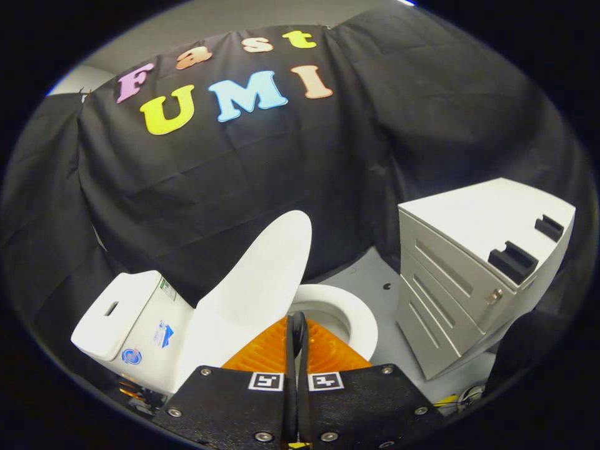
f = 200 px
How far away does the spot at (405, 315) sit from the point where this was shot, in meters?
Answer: 0.551 meters.
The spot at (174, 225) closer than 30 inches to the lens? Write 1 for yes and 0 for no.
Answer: 0
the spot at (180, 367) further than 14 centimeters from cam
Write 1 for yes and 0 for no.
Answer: 1
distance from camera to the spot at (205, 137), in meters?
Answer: 0.858 meters.
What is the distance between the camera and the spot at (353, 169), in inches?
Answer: 43.6 inches.
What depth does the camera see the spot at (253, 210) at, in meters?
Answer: 1.016 meters.
